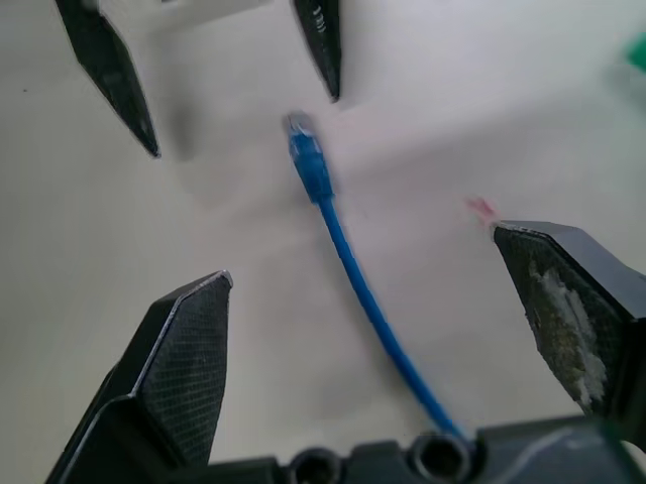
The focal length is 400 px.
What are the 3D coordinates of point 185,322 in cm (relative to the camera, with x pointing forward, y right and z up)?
(7.7, -2.6, -1.6)

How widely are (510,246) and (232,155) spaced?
0.122 metres

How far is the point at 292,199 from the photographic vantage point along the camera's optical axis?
0.549 ft

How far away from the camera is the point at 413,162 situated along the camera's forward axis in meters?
0.174

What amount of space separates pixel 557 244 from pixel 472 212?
94 millimetres

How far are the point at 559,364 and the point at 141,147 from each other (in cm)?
17.3

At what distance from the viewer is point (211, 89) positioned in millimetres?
184

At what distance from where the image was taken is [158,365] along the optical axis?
66 millimetres

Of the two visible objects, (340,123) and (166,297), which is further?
(340,123)

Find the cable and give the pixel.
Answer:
(348,262)

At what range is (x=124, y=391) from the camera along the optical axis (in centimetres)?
6.0

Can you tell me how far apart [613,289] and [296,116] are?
0.146m

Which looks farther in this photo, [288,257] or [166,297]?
[288,257]

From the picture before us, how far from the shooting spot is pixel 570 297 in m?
0.070

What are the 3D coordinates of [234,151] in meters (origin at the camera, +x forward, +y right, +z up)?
(0.174, -0.037, 0.040)

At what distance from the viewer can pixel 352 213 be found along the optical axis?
164 millimetres

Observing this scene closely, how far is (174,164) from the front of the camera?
6.82 inches

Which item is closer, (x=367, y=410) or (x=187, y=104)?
(x=367, y=410)
